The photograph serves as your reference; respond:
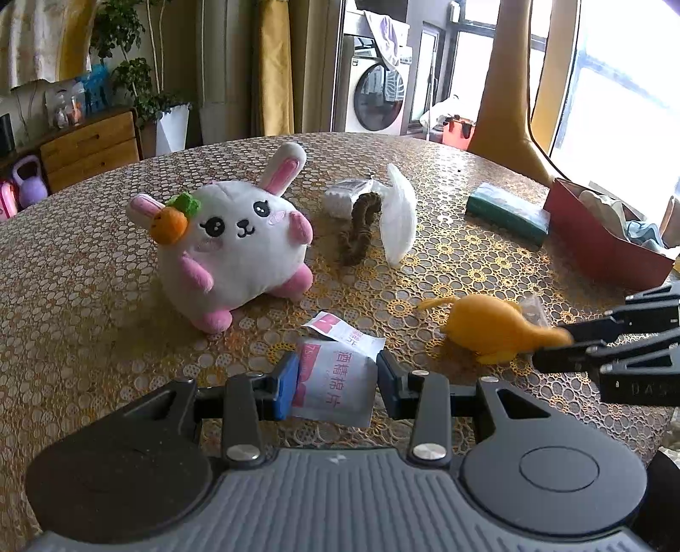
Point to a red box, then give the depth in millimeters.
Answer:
(603, 238), 278 millimeters

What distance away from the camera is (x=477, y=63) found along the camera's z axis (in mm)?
2075

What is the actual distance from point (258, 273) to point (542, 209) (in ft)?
1.333

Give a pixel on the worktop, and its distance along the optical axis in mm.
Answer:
(84, 297), 225 mm

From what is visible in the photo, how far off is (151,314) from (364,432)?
0.182 metres

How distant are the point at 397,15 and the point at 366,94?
766mm

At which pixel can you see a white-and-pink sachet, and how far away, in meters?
(333, 384), 0.140 meters

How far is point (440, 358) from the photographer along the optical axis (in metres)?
0.213

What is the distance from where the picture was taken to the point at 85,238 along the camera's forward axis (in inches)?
11.50

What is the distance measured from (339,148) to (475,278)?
0.376 metres

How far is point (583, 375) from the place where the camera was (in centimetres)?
19.9

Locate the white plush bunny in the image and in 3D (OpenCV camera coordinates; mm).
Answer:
(231, 244), at (-64, -23, 185)

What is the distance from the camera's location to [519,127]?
0.734 metres

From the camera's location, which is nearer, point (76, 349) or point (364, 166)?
point (76, 349)

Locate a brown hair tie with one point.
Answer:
(361, 229)

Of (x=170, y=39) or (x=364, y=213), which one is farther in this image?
(x=170, y=39)

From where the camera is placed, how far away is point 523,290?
0.277 meters

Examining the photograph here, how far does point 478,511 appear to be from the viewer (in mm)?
41

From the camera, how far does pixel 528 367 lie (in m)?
0.207

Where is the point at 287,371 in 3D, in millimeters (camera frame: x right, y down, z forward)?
(-20, 36, 123)

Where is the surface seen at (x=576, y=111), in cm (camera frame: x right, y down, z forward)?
(184.8, -132.8, 166.3)

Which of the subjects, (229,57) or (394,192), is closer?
(394,192)
